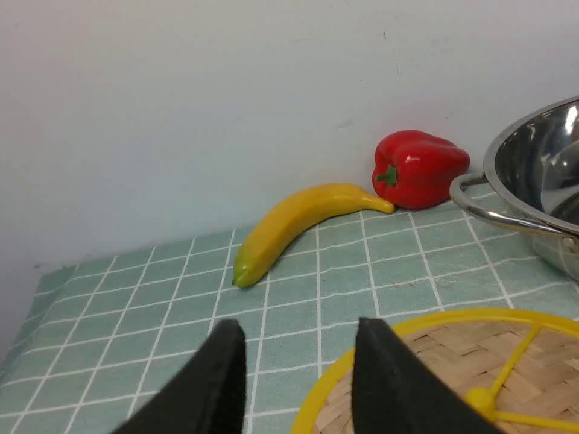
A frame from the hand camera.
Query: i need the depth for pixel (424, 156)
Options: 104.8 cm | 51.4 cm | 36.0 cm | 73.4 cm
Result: 51.4 cm
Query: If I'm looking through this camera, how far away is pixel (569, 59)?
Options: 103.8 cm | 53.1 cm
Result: 53.1 cm
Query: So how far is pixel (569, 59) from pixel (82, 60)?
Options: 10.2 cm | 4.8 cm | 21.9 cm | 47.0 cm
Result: 47.0 cm
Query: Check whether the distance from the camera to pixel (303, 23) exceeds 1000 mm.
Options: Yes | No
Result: No
